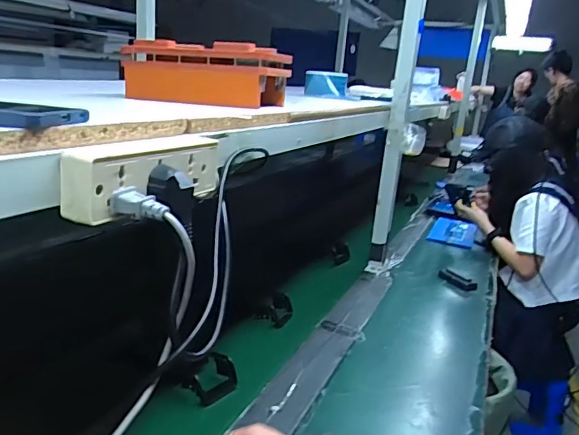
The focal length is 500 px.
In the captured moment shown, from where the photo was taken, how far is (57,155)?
1.173 feet

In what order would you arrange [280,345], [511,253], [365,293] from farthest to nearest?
[511,253]
[365,293]
[280,345]

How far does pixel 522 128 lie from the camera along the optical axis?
1670mm

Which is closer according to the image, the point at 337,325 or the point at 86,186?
the point at 86,186

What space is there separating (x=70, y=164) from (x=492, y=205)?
1706 mm

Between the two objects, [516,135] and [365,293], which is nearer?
[365,293]

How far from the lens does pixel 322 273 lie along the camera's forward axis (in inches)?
55.18

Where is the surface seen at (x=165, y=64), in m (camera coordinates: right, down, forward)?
(-0.196, -0.242, 0.797)

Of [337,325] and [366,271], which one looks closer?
[337,325]

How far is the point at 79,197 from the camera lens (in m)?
0.358

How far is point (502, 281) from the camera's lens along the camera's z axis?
1.785 meters

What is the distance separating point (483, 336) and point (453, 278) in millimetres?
315

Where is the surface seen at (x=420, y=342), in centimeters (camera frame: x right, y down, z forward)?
(29.3, 28.0, 112.8)

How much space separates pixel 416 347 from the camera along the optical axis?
1.109 m

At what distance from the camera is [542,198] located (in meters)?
1.617

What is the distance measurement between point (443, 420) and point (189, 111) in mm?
685

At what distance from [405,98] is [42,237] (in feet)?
3.429

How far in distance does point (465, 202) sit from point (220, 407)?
132.1cm

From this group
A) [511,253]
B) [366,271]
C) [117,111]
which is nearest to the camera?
[117,111]

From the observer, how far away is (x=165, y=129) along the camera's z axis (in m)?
0.475

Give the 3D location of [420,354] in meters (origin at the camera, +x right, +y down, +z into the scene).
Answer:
(0.290, 0.303, 1.117)

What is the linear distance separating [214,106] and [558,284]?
1416 mm

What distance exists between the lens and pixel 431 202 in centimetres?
246.6
